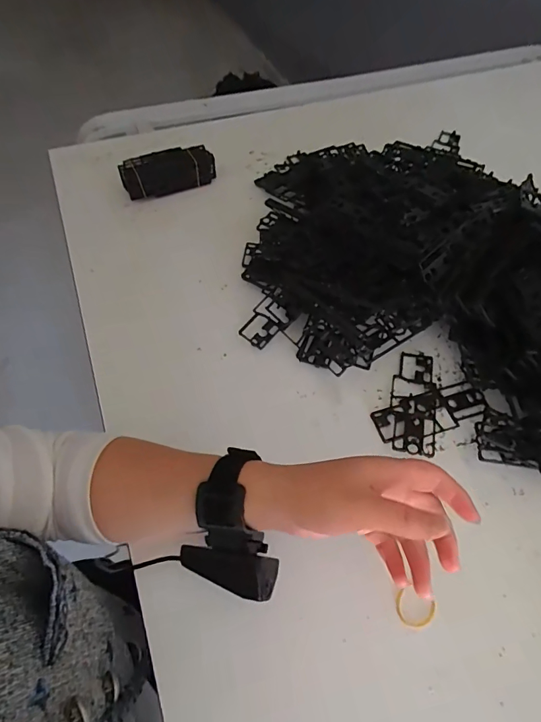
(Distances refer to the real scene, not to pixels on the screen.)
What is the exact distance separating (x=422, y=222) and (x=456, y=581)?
36.2 cm

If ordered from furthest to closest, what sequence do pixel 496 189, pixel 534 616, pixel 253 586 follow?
pixel 496 189 → pixel 534 616 → pixel 253 586

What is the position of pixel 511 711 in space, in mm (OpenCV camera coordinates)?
(172, 250, 304)

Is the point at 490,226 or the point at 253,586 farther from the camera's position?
the point at 490,226

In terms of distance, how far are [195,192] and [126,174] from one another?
0.319 ft

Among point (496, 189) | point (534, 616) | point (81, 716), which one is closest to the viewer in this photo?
point (81, 716)

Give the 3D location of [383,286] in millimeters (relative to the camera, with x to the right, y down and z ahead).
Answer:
(127, -84, 477)

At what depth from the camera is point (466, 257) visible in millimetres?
456

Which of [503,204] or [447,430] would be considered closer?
[447,430]

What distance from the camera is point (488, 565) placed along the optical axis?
35.5 centimetres

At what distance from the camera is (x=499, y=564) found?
0.356 metres

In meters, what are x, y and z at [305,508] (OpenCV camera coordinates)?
(0.023, 0.096, 0.278)

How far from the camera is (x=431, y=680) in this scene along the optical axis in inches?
12.79

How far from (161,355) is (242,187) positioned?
0.320 metres

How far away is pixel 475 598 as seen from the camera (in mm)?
342

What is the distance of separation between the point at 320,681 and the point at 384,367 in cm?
29.2

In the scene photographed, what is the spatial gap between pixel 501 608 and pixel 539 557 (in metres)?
0.058

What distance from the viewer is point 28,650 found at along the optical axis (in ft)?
0.750

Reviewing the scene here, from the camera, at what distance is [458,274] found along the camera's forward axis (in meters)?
0.448

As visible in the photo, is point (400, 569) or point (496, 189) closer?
point (400, 569)

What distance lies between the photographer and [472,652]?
32.6cm

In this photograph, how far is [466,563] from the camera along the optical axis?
0.355 metres

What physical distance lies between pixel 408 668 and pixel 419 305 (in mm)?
333
